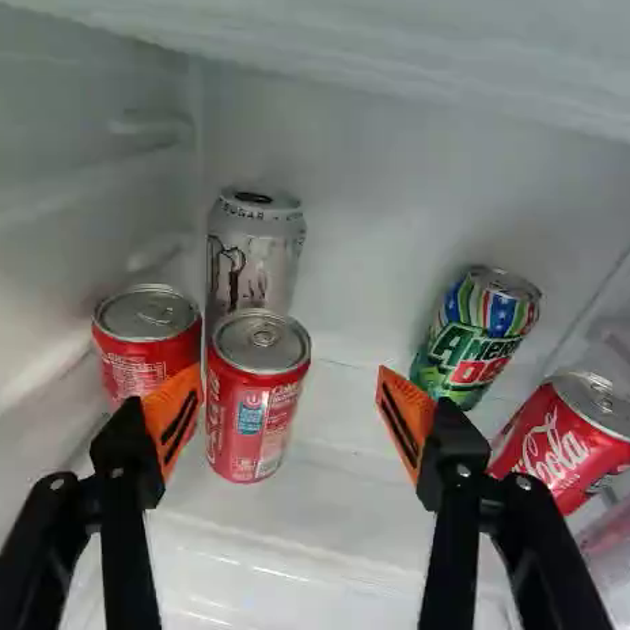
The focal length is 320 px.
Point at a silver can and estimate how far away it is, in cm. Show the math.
Position in the image: (251, 268)
Opposite edges: (207, 254), (300, 254)
Apparent span = 300 − 207 = 93 px
Actual span ≈ 6.2 cm
Distance from the camera = focal length × actual span / apparent span = 320 × 6.2 / 93 = 21.3 cm
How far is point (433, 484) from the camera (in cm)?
12.1
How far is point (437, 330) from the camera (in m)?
0.275
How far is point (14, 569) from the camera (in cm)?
8.5
